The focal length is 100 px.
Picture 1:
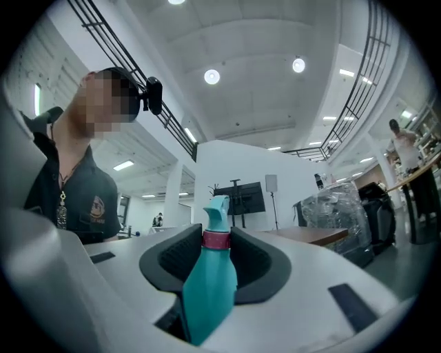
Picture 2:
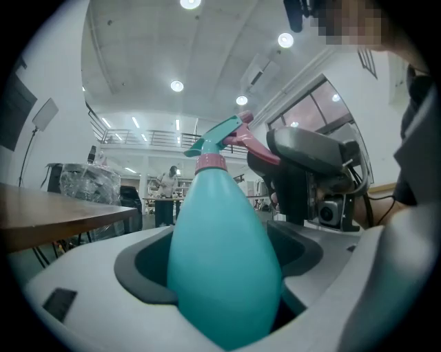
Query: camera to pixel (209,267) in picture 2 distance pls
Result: Measured from the camera, pixel (209,267) in picture 2 is 0.04 m away.
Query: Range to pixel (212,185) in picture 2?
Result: Pixel (212,185) in picture 2 appears at a camera distance of 0.07 m.
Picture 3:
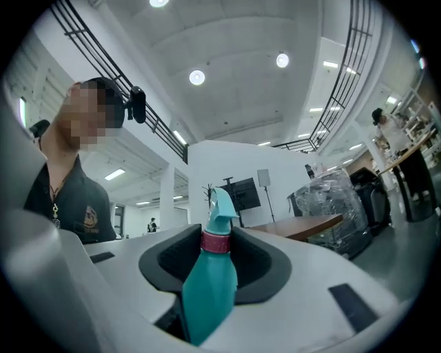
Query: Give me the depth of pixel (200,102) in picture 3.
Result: The camera's distance to pixel (200,102) in picture 3 comes out to 3.64 m.
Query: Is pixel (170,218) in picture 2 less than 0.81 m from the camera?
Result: No.
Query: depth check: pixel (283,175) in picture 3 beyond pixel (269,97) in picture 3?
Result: No.
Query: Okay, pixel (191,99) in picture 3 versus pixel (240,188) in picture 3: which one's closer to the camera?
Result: Comparing pixel (191,99) in picture 3 with pixel (240,188) in picture 3, the nearer to the camera is pixel (240,188) in picture 3.
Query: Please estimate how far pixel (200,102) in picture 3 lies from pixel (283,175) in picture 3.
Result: Taking depth into account, pixel (200,102) in picture 3 and pixel (283,175) in picture 3 are 3.93 m apart.
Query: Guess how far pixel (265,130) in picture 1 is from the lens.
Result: The camera's distance to pixel (265,130) in picture 1 comes out to 4.53 m.
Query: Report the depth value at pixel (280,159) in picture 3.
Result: The range from the camera to pixel (280,159) in picture 3 is 2.43 m.
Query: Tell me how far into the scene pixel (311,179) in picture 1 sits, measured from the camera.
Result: Pixel (311,179) in picture 1 has a depth from the camera of 1.98 m.
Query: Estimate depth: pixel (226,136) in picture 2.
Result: Along the camera's viewing axis, pixel (226,136) in picture 2 is 0.14 m out.
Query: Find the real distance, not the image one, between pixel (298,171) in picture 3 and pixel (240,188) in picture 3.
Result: Straight-line distance, pixel (298,171) in picture 3 to pixel (240,188) in picture 3: 1.59 m.
